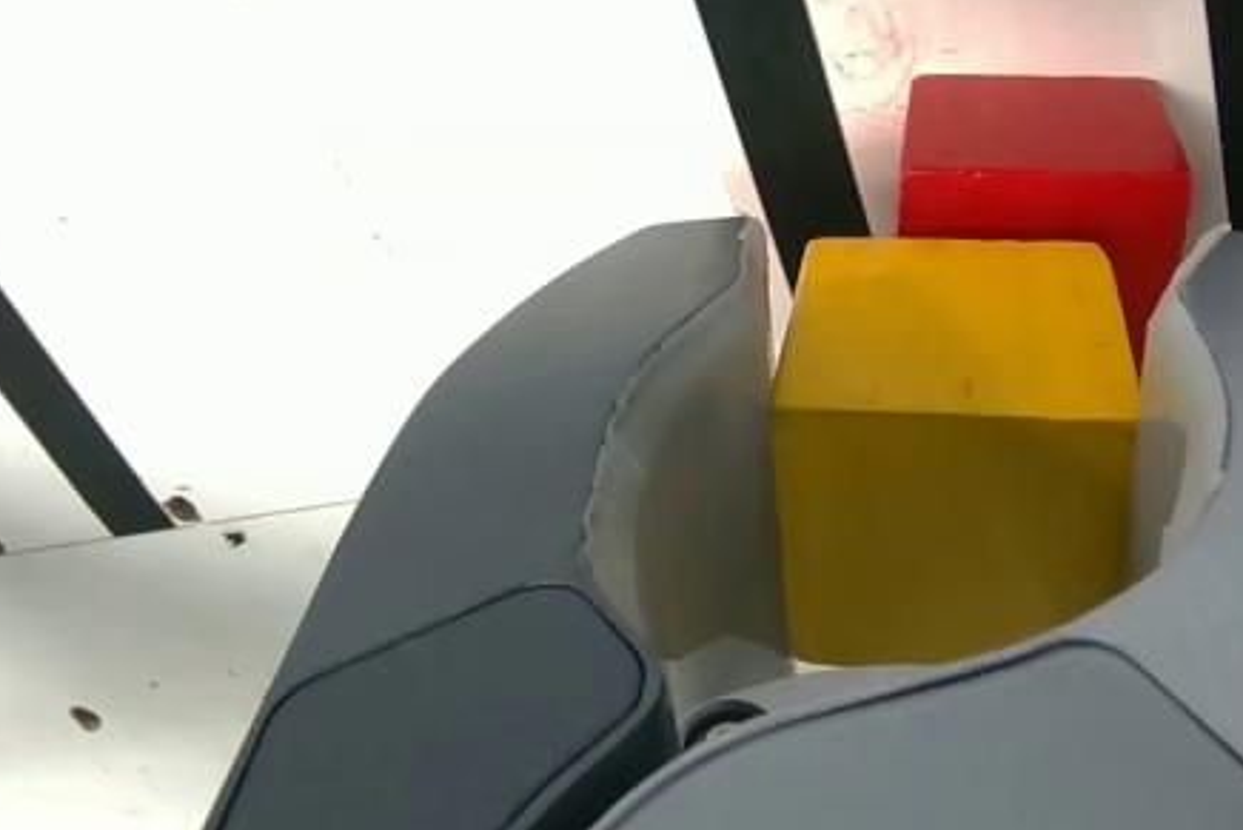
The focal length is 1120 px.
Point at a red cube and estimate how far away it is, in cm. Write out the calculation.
Pixel: (1050, 175)
Endpoints: (902, 188), (1188, 224)
Span in pixels = sqrt((1188 - 902)^2 + (224 - 188)^2) = 288 px
Real span ≈ 3.9 cm
Distance from the camera = focal length * real span / span in pixels = 1120 * 3.9 / 288 = 15.2 cm
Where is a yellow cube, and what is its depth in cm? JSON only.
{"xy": [956, 446], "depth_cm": 11.9}
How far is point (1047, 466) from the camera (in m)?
0.117
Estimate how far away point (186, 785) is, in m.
0.334
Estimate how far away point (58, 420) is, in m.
0.260
